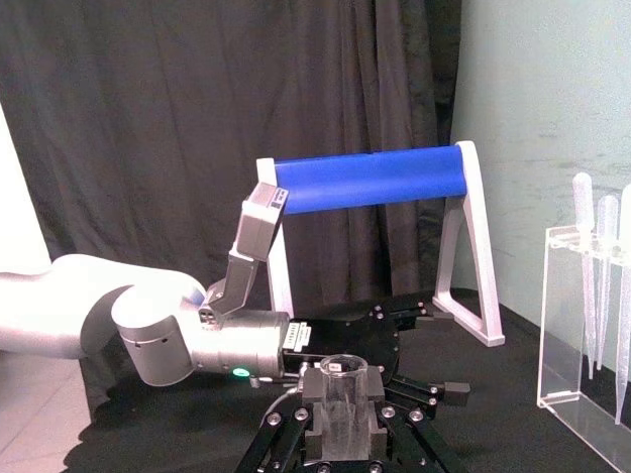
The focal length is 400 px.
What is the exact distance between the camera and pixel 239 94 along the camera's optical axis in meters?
1.135

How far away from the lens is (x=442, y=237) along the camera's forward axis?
63.1cm

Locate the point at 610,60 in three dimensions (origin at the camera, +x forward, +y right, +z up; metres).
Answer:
(0.711, 0.532, 0.319)

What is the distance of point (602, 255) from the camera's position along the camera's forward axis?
1.045 feet

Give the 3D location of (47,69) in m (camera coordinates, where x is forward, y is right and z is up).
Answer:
(1.175, -0.792, 0.496)

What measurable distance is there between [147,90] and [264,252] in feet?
3.561

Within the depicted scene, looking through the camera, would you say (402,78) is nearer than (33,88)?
Yes

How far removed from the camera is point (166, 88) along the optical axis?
1.149 metres

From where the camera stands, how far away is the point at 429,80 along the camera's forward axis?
2.775 ft

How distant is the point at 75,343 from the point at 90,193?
1.030 meters

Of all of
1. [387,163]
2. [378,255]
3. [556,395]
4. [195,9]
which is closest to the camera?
[556,395]

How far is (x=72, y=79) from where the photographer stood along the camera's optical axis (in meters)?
1.173

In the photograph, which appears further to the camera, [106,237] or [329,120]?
[106,237]

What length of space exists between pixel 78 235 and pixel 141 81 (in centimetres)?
52.4

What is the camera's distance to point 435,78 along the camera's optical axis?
106.1cm

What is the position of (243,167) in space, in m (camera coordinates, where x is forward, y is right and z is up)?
(1.170, -0.210, 0.201)

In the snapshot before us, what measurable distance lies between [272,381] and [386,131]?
25.02 inches

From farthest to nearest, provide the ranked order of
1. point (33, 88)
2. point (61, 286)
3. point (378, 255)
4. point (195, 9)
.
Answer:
1. point (33, 88)
2. point (195, 9)
3. point (378, 255)
4. point (61, 286)

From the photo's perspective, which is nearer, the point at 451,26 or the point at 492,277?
the point at 492,277

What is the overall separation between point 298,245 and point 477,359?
68.1 centimetres

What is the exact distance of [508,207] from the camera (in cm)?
106.5

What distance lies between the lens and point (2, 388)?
1985 mm

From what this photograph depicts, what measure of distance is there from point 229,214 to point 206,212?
72 mm
